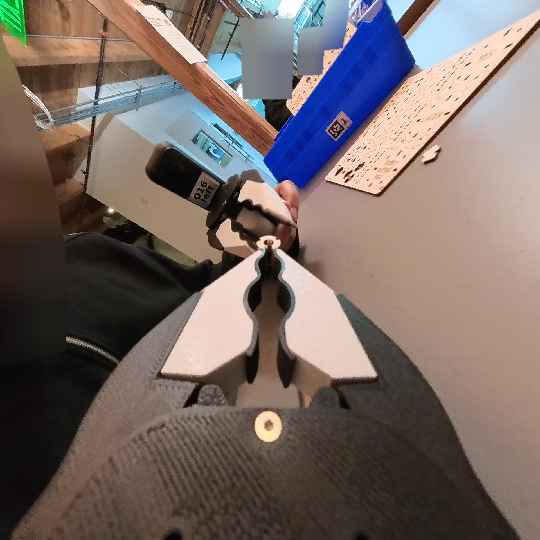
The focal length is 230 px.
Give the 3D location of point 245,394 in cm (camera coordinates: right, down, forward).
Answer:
(-2.5, 12.7, 23.2)

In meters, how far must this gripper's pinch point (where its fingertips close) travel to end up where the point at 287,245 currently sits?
0.137

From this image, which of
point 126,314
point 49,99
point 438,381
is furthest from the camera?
point 49,99

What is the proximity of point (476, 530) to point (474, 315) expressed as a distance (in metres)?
0.099

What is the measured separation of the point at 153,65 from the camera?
442.2cm

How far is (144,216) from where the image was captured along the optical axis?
177.82 inches

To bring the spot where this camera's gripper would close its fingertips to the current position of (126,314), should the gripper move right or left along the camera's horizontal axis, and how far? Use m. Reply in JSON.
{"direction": "left", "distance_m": 0.196}

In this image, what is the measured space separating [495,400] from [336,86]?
46.0 cm

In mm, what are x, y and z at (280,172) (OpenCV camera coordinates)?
(22, -206, 478)

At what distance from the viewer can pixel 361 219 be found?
0.783 ft

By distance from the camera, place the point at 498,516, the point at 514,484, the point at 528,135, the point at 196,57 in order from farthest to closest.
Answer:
1. the point at 196,57
2. the point at 528,135
3. the point at 514,484
4. the point at 498,516

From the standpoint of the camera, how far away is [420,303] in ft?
0.444

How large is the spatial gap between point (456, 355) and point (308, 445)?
9.9 centimetres

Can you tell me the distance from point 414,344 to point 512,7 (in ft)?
1.180

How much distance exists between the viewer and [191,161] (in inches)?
10.00

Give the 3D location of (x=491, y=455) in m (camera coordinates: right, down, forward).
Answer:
(0.080, 0.067, 0.082)

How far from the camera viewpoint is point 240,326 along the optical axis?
79mm

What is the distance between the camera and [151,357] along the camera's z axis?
0.069m

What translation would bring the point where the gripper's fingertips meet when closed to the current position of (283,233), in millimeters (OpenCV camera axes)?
(15, -28, 109)

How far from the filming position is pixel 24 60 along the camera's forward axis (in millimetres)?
2261

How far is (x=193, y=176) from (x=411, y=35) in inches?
22.80

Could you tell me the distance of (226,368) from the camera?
6.6 centimetres

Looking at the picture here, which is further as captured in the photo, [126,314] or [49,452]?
[126,314]

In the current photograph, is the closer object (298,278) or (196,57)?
(298,278)

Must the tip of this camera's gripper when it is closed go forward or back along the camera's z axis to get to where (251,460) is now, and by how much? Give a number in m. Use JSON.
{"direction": "back", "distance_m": 0.108}

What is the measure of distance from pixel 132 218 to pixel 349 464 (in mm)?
5413
